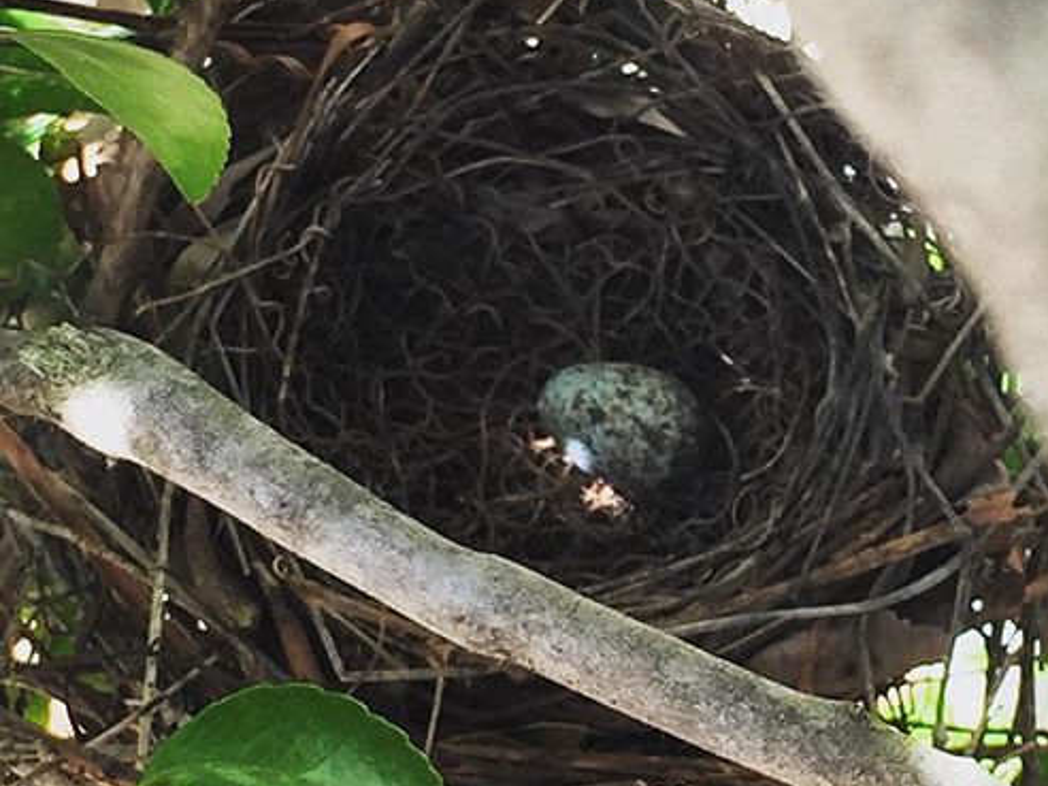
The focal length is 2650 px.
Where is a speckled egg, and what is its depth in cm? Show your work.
Location: (623, 422)
Endpoints: (542, 393), (699, 452)
Apparent size = √((699 − 542)² + (452 − 393)²) = 168 px
Real size ≈ 2.6 cm
Distance from the camera = focal length × real size ÷ apparent size = 2650 × 2.6 ÷ 168 = 41.0 cm
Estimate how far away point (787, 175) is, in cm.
39.8
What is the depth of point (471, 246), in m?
0.43
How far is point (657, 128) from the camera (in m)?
0.41
